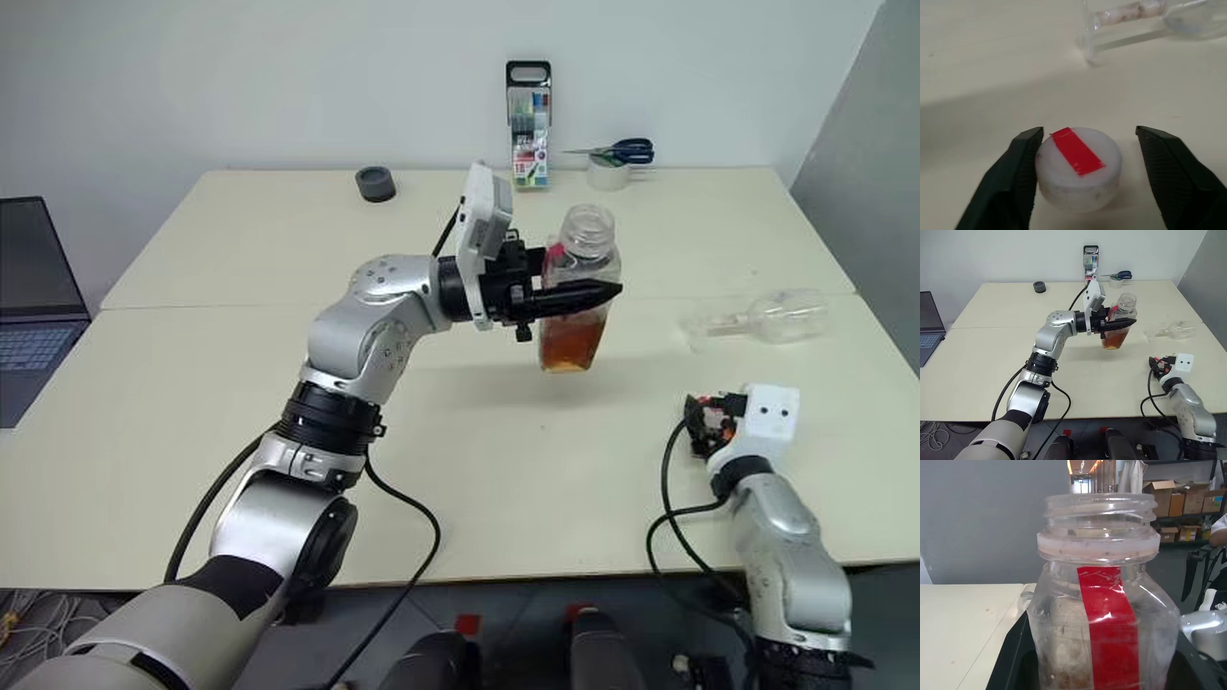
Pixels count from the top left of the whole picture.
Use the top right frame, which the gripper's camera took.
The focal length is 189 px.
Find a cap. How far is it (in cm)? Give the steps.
Location: (1078, 168)
Opposite edges: (1036, 169), (1120, 169)
Size in the image = 1120 - 1036 = 84 px
Real size ~ 3.5 cm
Distance = focal length * real size / size in the image = 189 * 3.5 / 84 = 7.9 cm
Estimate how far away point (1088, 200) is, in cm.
7.5
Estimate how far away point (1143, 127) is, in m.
0.097
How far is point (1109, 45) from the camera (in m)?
0.204
